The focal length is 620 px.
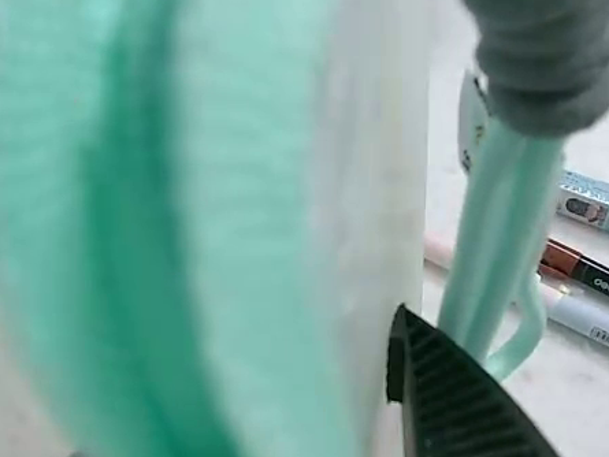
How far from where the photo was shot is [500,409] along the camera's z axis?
5.09 inches

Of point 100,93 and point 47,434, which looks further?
point 47,434

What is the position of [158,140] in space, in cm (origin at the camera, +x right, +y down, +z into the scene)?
(-2.9, -1.7, 12.2)

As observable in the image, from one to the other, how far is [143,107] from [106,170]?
0.57 inches

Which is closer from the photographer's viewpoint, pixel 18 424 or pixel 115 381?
pixel 115 381

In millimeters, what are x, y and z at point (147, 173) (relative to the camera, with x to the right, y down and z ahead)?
(-31, -11, 122)

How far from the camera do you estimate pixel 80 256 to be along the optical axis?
123 millimetres

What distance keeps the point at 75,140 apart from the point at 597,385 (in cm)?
20.9

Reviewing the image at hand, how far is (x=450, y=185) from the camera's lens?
0.320 m

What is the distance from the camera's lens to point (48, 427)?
25.3 centimetres

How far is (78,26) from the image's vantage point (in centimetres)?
12.6

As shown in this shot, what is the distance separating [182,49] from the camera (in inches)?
4.86

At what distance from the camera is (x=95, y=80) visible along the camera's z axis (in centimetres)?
12.3

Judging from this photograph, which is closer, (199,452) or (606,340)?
(199,452)

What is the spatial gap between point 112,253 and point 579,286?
0.225 m

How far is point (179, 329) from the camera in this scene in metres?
0.120

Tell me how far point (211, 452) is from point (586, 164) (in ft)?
0.850

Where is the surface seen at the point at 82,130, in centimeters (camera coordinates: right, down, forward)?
(-4.4, -1.9, 12.3)

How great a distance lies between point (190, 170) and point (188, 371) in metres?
0.039

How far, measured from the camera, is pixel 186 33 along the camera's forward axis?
0.406 feet
